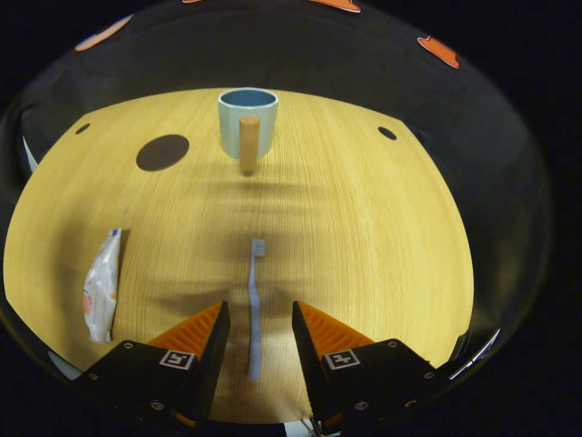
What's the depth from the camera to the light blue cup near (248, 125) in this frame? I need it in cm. 16.3 cm.
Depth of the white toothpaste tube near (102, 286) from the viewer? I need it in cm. 11.3 cm.
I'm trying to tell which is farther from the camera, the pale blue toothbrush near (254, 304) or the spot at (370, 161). The spot at (370, 161).
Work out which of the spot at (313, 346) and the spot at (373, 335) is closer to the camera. The spot at (313, 346).
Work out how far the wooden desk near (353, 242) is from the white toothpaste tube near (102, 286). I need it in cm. 28.9 cm.
